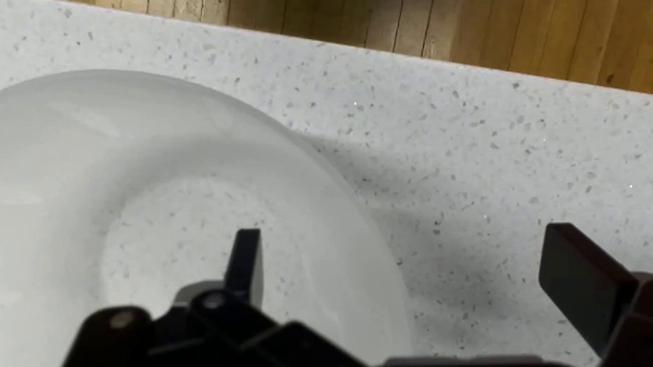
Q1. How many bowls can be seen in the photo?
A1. There is one bowl in the photo.

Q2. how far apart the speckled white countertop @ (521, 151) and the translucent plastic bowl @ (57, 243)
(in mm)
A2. 222

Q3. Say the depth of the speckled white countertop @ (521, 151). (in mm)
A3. 255

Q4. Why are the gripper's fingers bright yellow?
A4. The gripper's fingers are not bright yellow; they are dark, close to black.

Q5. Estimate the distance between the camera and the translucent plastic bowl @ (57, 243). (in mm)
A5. 234

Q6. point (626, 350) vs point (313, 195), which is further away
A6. point (313, 195)

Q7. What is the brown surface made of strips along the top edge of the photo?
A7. It looks like a wooden plank floor.

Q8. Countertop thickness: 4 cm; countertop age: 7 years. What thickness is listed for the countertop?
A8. The countertop's listed thickness is 4 cm.

